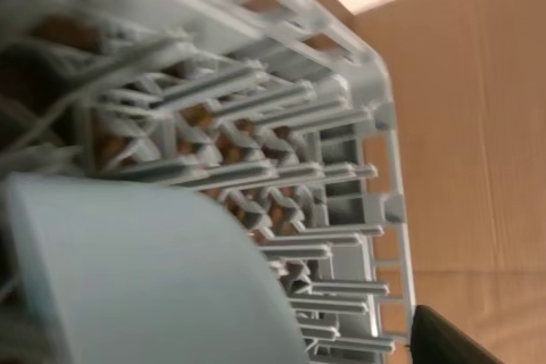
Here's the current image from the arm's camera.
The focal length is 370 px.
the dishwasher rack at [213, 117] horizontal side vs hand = left
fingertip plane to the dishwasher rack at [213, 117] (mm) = 197
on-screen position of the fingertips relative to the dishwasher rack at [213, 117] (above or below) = below
